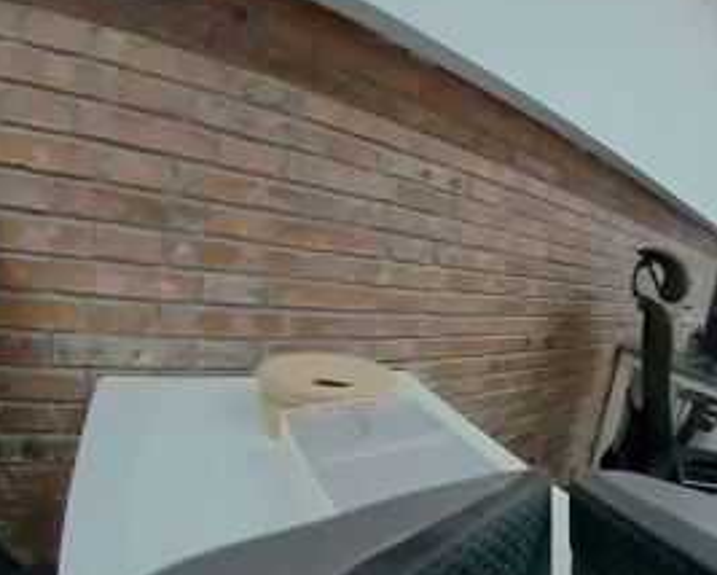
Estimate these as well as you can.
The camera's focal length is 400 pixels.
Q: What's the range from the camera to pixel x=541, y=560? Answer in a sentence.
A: The distance from the camera to pixel x=541, y=560 is 0.085 m.
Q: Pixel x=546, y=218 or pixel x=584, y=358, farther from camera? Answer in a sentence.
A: Given pixel x=546, y=218 and pixel x=584, y=358, the farther one from the lens is pixel x=584, y=358.
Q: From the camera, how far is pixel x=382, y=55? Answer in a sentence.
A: Pixel x=382, y=55 appears at a camera distance of 0.801 m.
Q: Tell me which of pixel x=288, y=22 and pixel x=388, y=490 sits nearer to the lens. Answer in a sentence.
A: Measured from the camera, the closer of pixel x=288, y=22 and pixel x=388, y=490 is pixel x=388, y=490.
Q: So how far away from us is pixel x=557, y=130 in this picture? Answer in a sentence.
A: Pixel x=557, y=130 sits 0.965 m from the camera.
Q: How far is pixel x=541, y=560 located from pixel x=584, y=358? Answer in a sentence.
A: Measured in 3D, the distance from pixel x=541, y=560 to pixel x=584, y=358 is 1.519 m.
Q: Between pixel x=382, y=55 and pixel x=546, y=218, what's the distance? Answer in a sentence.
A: The 3D distance between pixel x=382, y=55 and pixel x=546, y=218 comes to 0.662 m.
